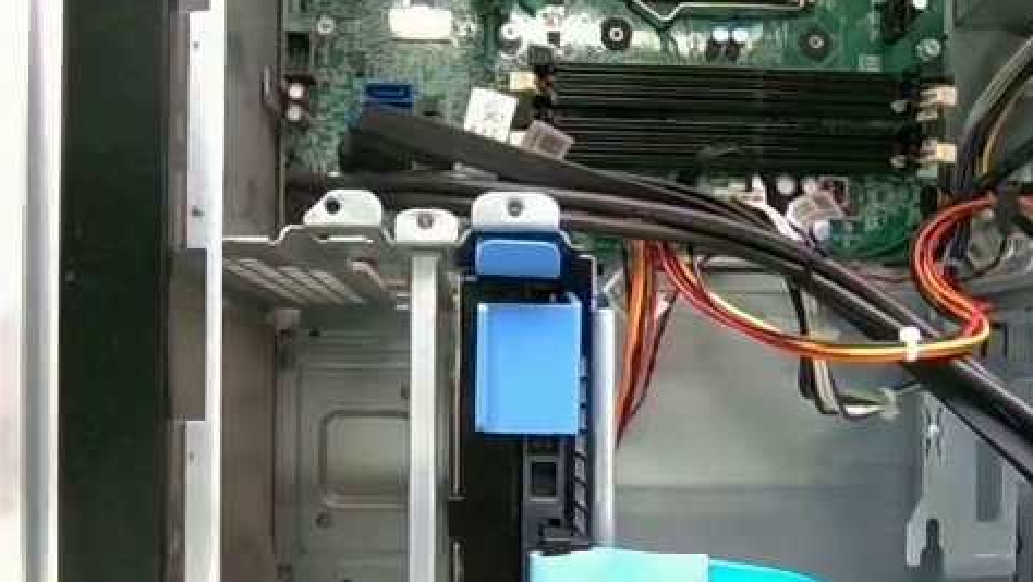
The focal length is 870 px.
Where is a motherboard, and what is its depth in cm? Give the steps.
Location: (641, 7)
Edge pixels: (284, 56), (942, 56)
Size in the image = 942 - 284 = 658 px
Actual size ≈ 24.2 cm
Distance from the camera = focal length * actual size / size in the image = 870 * 24.2 / 658 = 32.0 cm
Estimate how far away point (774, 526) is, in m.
0.335
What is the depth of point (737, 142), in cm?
31.1
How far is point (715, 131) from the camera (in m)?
0.311
